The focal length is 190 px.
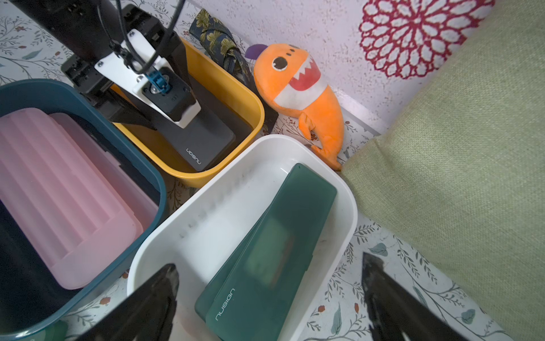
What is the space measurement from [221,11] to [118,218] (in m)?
0.514

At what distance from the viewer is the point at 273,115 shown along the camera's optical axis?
1.206ft

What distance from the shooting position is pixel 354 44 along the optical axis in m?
0.372

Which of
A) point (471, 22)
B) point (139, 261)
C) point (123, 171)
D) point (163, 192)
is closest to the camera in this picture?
point (139, 261)

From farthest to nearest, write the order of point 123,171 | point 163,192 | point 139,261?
point 123,171
point 163,192
point 139,261

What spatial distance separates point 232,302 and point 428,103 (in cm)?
30.7

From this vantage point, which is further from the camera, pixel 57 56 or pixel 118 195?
pixel 57 56

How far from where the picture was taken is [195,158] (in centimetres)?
24.2

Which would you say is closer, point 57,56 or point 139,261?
point 139,261

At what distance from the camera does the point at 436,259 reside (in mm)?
270

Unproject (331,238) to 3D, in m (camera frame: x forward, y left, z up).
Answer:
(0.251, -0.080, -0.088)

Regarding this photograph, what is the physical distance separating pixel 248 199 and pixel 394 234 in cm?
23.0

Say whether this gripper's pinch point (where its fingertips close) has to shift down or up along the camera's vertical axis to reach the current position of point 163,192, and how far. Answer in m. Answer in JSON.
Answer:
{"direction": "up", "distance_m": 0.026}

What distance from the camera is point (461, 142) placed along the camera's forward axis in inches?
8.13

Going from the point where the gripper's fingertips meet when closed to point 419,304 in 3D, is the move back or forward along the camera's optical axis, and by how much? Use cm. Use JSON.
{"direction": "back", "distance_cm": 2.8}

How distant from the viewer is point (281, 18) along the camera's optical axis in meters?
0.421

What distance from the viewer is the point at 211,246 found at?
0.250 metres

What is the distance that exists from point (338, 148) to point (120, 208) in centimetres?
31.5

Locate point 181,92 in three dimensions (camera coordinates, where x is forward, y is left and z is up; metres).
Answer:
(0.175, 0.082, 0.064)

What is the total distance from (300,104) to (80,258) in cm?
32.2

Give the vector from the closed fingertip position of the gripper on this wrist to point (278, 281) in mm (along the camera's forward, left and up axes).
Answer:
(111, -9, -65)

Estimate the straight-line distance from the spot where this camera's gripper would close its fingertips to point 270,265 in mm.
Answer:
128

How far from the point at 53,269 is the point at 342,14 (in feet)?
1.686

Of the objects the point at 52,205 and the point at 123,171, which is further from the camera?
the point at 123,171

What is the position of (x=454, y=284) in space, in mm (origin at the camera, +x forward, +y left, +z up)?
(298, -289, -172)

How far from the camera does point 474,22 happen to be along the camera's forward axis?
273 mm

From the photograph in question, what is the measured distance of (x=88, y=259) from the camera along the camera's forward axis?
17.5 cm
